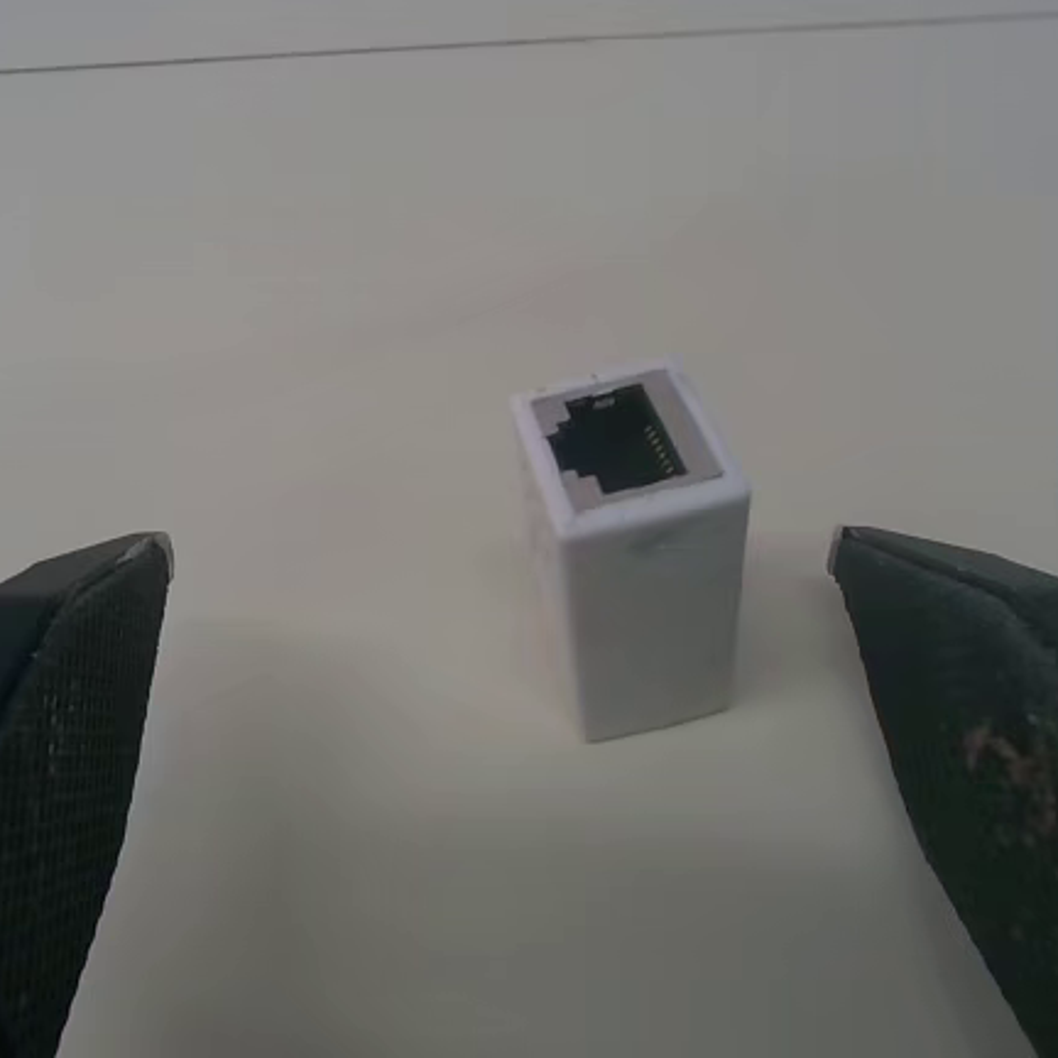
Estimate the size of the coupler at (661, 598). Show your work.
Real size ~ 3.9 cm
Edges: (615, 373), (687, 721)
Size in the image = sqrt((687 - 615)**2 + (721 - 373)**2) = 355 px
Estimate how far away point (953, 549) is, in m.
0.087
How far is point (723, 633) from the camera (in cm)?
10.0
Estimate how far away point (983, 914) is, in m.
0.073
